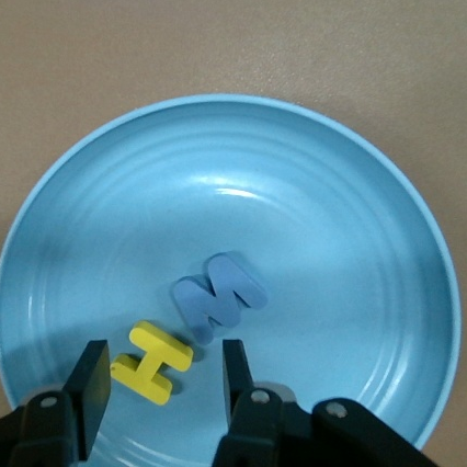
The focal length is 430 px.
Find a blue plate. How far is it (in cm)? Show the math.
Position in the image: (184, 181)
Edge pixels: (7, 238), (455, 283)
Size in the image = √((455 - 7)² + (283 - 238)²) = 450 px
Actual size ≈ 18.5 cm
Distance from the camera = focal length · actual size / size in the image = 430 · 18.5 / 450 = 17.7 cm
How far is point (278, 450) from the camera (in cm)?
9.4
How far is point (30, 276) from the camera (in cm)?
18.9
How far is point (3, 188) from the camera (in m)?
0.202
